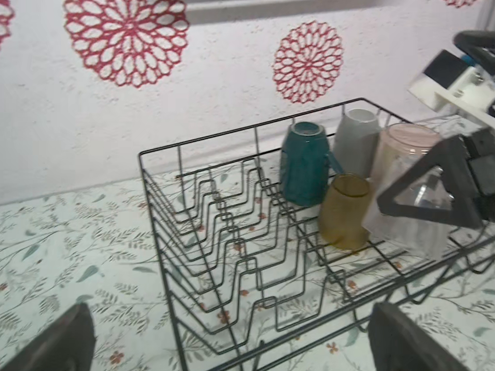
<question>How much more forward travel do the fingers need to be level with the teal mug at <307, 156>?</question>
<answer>Around 33.3 centimetres</answer>
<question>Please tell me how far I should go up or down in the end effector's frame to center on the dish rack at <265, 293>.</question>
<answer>24.2 centimetres down</answer>
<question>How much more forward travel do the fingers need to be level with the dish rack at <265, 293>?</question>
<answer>Around 20.3 centimetres</answer>
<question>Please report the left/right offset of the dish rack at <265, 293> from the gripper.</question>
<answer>3.2 centimetres to the right</answer>
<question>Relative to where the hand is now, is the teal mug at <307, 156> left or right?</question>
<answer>Right</answer>
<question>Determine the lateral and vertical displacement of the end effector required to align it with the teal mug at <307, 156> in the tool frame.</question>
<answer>9.9 centimetres to the right; 12.4 centimetres down</answer>
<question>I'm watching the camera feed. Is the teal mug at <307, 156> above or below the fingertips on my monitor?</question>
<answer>Above</answer>
